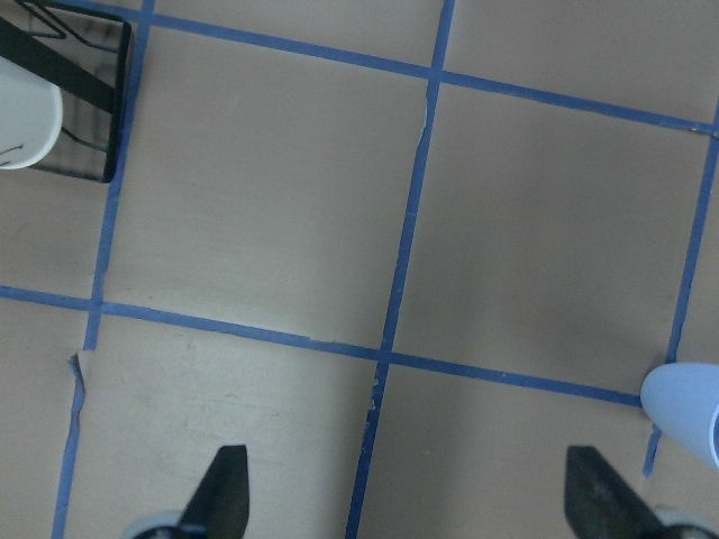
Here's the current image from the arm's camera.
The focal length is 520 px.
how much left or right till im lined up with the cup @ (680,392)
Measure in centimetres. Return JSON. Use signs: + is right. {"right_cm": 22.1}
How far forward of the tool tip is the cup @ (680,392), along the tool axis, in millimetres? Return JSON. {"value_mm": 222}
